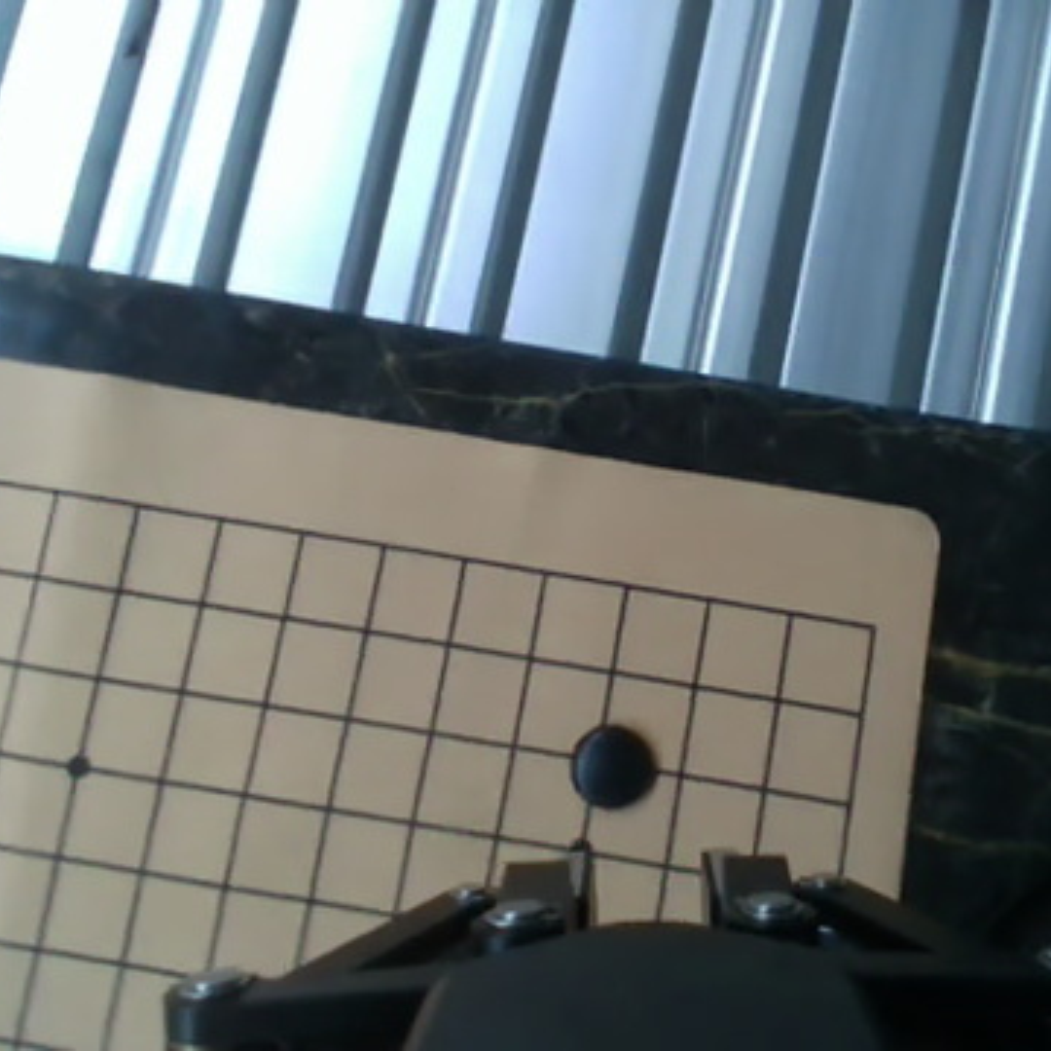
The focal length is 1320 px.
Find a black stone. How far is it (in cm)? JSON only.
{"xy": [611, 769], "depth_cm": 34.9}
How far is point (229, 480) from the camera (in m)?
0.365
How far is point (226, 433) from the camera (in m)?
0.367
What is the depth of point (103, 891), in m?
0.348
